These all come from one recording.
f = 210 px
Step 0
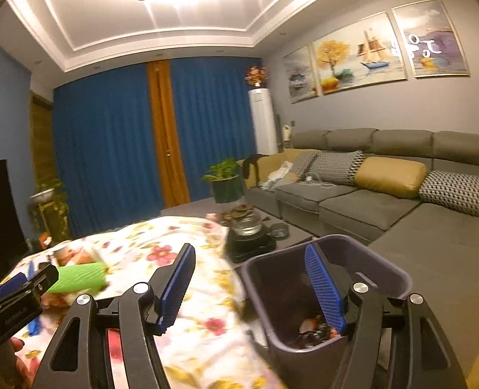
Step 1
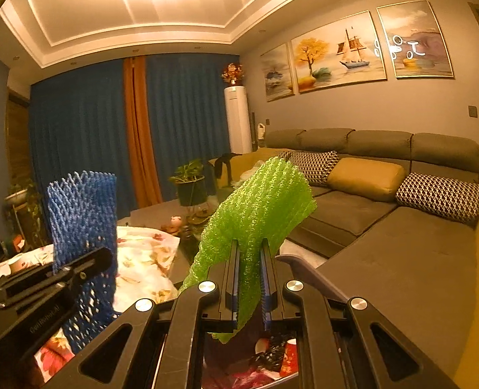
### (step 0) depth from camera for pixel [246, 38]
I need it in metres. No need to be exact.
Pixel [246, 38] sits about 2.6 m away.

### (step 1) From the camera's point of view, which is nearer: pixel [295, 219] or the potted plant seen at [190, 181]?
Should be pixel [295, 219].

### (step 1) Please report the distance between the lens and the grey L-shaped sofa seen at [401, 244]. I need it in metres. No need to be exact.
Depth: 0.7 m.

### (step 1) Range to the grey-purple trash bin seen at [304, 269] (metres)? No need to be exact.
0.3 m from the camera.

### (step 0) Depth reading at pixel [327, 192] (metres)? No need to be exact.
The camera is 1.6 m from pixel [327, 192].

